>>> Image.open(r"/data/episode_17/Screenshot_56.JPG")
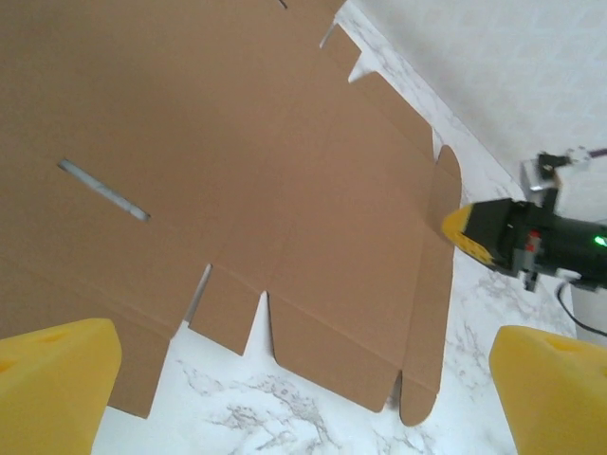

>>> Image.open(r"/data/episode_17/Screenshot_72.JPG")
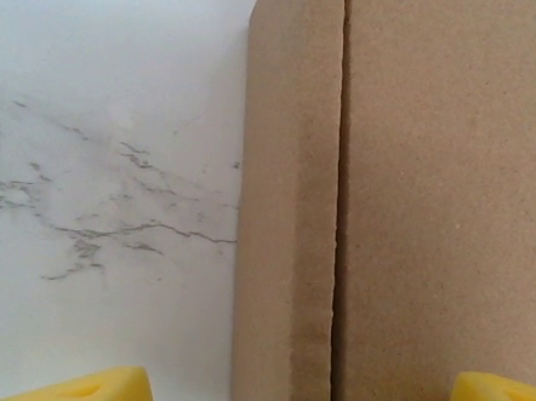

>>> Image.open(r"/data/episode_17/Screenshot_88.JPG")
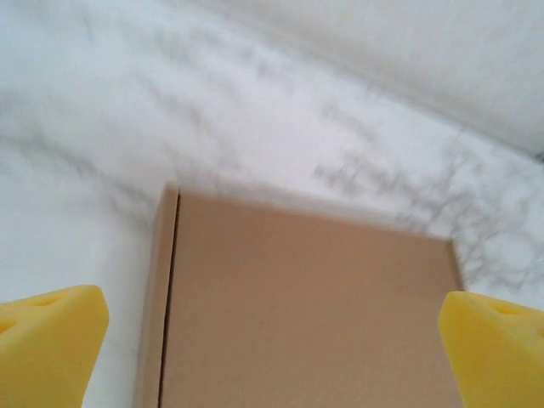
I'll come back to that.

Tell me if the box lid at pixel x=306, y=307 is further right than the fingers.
Yes

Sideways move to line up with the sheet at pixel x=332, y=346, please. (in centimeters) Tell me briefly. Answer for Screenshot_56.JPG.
2.2 cm to the right to line up with the sheet at pixel x=332, y=346.

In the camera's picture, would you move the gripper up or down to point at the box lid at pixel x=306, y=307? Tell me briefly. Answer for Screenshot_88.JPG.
Down.

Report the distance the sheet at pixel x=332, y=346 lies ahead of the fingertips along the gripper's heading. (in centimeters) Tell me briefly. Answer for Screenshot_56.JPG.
15.5 cm in the pointing direction.

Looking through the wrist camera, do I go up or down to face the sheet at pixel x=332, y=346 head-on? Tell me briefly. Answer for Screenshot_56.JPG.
Down, in the image.

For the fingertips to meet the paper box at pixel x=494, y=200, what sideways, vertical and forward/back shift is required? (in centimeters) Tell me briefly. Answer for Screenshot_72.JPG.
Move the gripper 4.1 cm to the right, 3.1 cm up and 2.7 cm forward.

